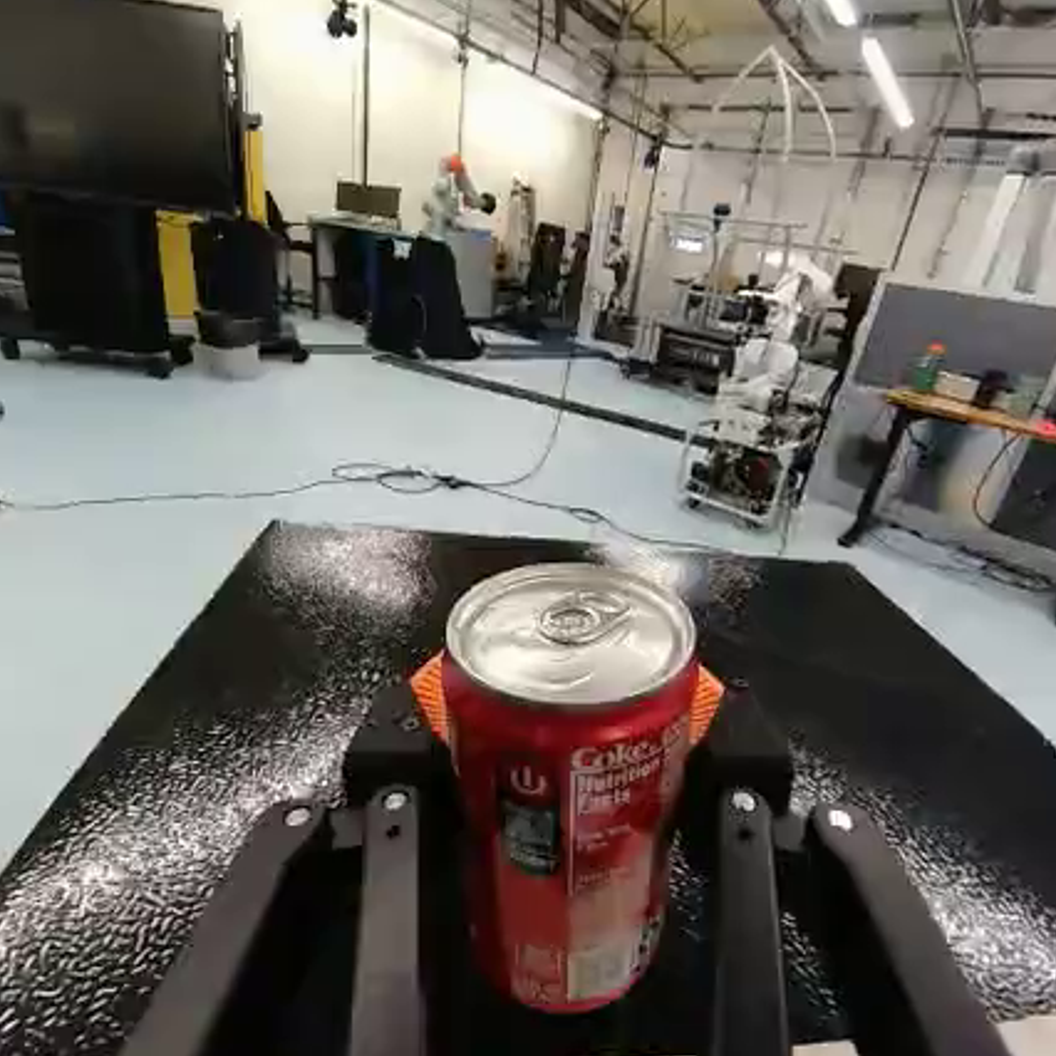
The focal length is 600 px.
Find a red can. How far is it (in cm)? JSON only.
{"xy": [546, 715], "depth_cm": 11.1}
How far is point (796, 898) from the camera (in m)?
0.116
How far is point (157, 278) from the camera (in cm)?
349.8
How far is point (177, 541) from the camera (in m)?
1.886
